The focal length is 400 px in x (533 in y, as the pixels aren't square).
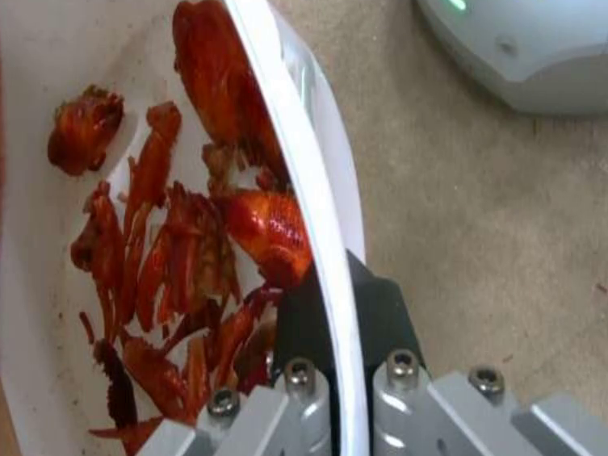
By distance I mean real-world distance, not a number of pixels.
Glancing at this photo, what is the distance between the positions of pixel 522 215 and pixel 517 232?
0.03m

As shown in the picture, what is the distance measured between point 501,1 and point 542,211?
30.5cm

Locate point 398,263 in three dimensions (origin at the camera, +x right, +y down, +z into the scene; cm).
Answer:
(19.0, 5.4, 78.8)

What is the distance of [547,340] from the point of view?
68.9 cm

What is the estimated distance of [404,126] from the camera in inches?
31.51

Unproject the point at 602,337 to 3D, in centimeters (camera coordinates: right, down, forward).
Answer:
(50.6, 14.0, 66.0)

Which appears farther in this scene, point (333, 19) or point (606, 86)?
point (333, 19)

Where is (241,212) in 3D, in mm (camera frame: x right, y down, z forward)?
(-23, -4, 148)

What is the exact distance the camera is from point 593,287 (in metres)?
0.67

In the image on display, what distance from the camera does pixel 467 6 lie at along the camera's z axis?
0.59 metres

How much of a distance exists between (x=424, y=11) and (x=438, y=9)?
99mm

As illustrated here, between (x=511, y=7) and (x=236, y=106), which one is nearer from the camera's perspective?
(x=236, y=106)

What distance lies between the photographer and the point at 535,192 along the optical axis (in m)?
0.71

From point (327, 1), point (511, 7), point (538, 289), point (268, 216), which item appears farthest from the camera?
point (327, 1)

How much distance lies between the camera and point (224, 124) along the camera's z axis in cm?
16.9

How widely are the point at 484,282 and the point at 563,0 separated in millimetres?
368

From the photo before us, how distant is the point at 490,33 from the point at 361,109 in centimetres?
29.5

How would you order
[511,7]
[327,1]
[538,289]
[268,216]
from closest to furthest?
[268,216], [511,7], [538,289], [327,1]

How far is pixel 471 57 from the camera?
2.182 ft

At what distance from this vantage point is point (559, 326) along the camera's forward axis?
68.2 centimetres

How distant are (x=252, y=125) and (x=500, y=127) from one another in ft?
2.31

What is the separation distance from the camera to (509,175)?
72.8cm
